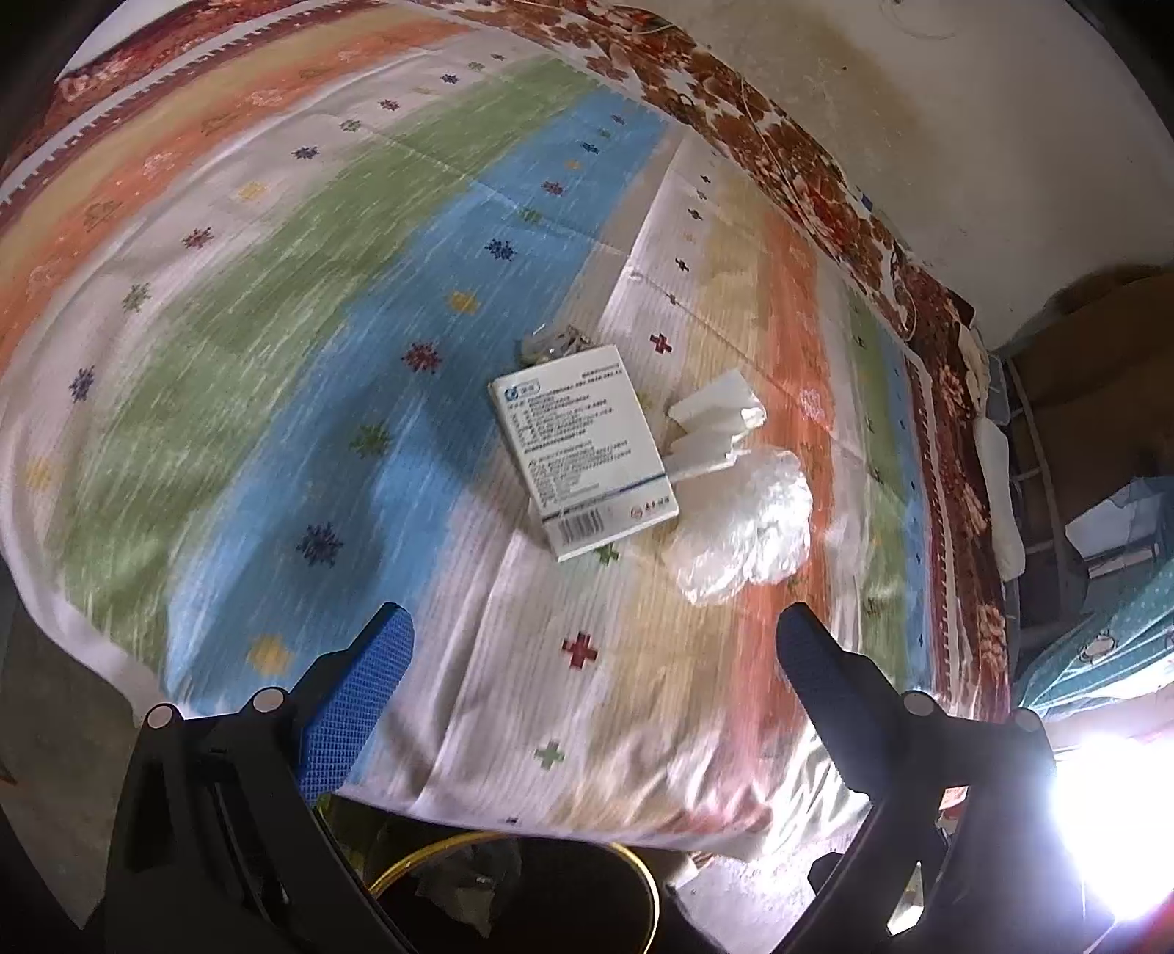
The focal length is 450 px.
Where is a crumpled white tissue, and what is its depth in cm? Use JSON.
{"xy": [716, 419], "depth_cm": 27.9}
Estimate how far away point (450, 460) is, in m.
0.230
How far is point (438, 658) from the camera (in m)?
0.194
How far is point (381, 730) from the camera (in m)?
0.170
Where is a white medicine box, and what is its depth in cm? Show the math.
Location: (582, 452)
Edge pixels: (548, 361), (619, 538)
Size in pixels = sqrt((619 - 548)**2 + (538 - 361)**2) = 191 px
Physical size ~ 10.0 cm
Distance from the camera = focal length * physical size / size in pixels = 450 * 10.0 / 191 = 23.6 cm
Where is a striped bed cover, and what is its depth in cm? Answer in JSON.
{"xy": [256, 331], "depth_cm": 18.9}
